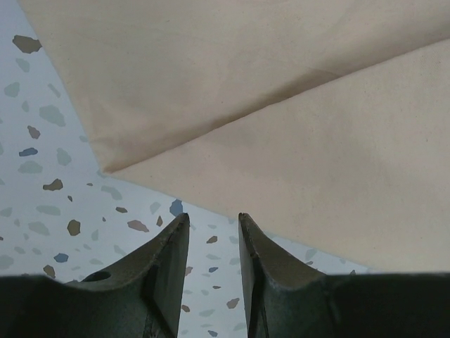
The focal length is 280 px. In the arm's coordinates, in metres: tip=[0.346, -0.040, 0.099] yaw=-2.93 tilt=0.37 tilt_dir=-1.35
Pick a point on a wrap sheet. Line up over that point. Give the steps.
Wrap sheet: pixel (338, 167)
Spot straight below the gripper: (218, 153)
Offset right in the picture: about 0.101 m
Offset up in the picture: about -0.011 m
Picture right, in the arm's axes = (cos(yaw), sin(yaw)) = (cos(-2.93), sin(-2.93)) = (-0.978, -0.210)
Picture up, in the arm's axes = (-sin(yaw), cos(yaw)) = (0.210, -0.978)
Move = offset right * picture right + offset up * picture up = 0.101 * (-0.978, -0.210) + (-0.011) * (0.210, -0.978) = (-0.101, -0.010) m
Target = tip + move = (0.346, -0.040) + (-0.101, -0.010) = (0.245, -0.050) m
Length of the move = sqrt((-0.101)^2 + (-0.010)^2) = 0.101 m
Lined up before the move (within 0.02 m)? 0.101 >= 0.02, so no
